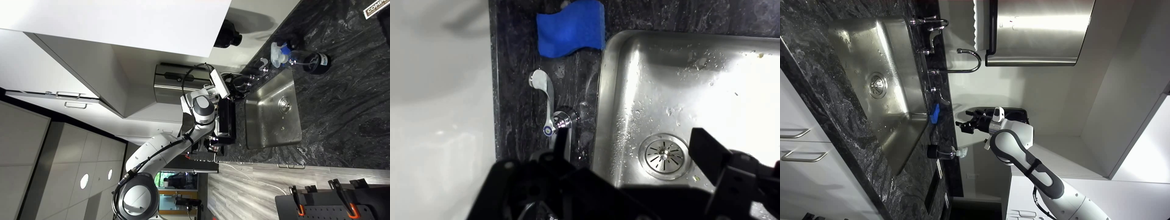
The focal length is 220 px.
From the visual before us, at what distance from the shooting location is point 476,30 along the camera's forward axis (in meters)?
0.292

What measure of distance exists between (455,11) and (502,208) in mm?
267

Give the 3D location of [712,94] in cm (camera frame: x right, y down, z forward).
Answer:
(25.1, -3.4, 44.6)

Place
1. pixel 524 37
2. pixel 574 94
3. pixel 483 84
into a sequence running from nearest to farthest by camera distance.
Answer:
1. pixel 483 84
2. pixel 524 37
3. pixel 574 94

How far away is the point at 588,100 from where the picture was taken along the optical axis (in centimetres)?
38.8

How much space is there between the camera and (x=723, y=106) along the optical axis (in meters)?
0.443

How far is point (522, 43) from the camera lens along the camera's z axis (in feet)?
1.174

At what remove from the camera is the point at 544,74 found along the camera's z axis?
312 mm

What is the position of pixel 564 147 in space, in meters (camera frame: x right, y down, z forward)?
(-0.013, 0.021, 0.129)

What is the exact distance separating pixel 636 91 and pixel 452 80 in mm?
352

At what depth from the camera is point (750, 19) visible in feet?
0.907

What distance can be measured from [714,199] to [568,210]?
0.059 metres

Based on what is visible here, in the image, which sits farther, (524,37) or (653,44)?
(653,44)

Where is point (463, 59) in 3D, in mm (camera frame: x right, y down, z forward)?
(-156, -65, 282)

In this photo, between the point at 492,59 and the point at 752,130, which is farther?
the point at 752,130

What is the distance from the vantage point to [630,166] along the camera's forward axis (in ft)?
1.802

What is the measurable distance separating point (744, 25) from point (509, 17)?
0.313 meters

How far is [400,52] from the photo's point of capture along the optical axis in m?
0.222

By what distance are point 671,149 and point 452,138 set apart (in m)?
0.428

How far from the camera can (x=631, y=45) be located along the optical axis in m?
0.458

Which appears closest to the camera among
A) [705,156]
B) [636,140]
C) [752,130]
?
[705,156]

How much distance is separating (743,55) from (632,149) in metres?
0.292
